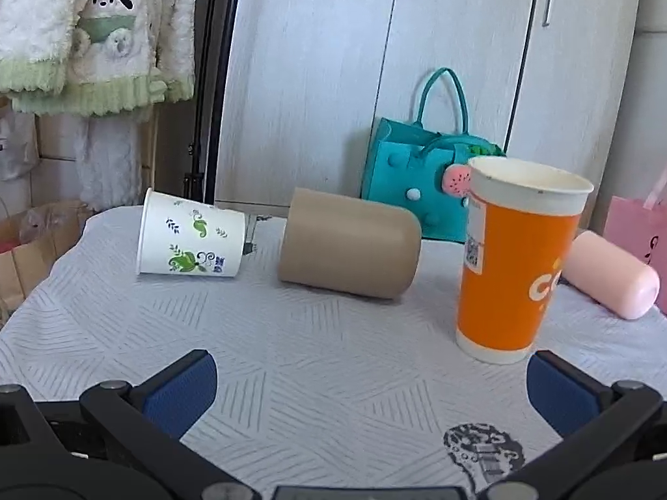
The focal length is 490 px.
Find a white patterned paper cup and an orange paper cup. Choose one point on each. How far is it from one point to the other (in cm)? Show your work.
White patterned paper cup: at (185, 237), depth ~ 33.6 cm
Orange paper cup: at (524, 208), depth ~ 28.1 cm
Gap in the image plane ~ 22.7 cm
Depth gap = 33.6 - 28.1 = 5.5 cm
Total distance = sqrt(gap in the image plane**2 + depth gap**2) = sqrt(22.7**2 + 5.5**2) = 23.4 cm
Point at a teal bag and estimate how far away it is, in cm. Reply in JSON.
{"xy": [409, 157], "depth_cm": 92.7}
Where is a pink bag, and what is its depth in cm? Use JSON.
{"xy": [662, 234], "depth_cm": 94.0}
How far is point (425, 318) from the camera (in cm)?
37.9
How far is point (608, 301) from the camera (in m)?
0.45
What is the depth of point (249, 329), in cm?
31.9
